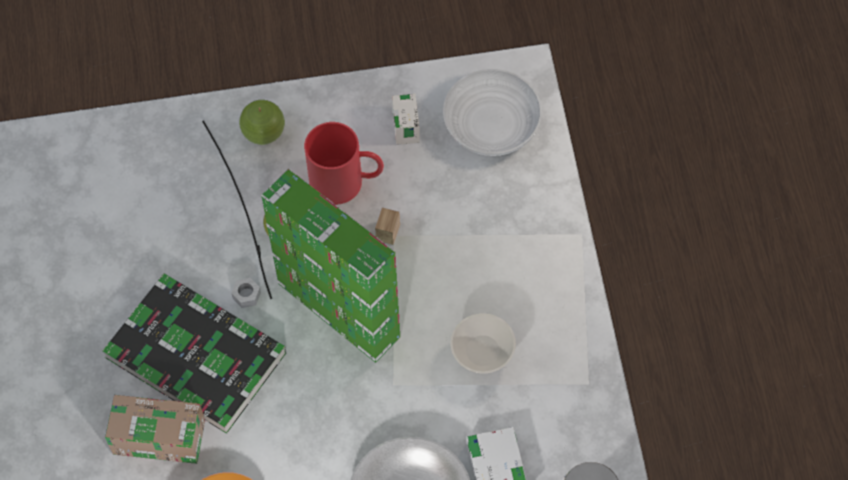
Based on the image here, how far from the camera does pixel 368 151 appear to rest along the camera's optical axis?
286.6cm

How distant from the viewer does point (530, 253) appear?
9.489 ft

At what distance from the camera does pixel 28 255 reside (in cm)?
290.3

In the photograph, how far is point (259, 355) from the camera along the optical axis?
279.1 cm

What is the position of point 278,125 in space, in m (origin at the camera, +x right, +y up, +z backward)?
(-0.231, 0.181, -2.947)

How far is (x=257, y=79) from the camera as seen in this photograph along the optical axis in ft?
12.59

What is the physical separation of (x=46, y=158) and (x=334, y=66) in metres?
0.99

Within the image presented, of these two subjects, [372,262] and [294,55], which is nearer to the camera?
[372,262]

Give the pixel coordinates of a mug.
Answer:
(337, 162)

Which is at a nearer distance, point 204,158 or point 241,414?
point 241,414

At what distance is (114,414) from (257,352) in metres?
0.23

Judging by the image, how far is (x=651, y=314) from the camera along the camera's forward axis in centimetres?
358.1

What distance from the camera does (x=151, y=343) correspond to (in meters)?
2.80

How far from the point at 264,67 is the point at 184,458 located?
131.3cm

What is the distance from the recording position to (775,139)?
3.75m

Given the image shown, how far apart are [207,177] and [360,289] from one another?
469mm

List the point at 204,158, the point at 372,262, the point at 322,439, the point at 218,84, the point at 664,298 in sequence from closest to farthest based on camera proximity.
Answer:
1. the point at 372,262
2. the point at 322,439
3. the point at 204,158
4. the point at 664,298
5. the point at 218,84

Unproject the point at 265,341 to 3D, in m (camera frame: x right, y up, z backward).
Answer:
(-0.239, -0.153, -2.802)

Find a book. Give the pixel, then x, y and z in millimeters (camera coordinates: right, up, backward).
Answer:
(195, 352), at (-343, -169, -2795)
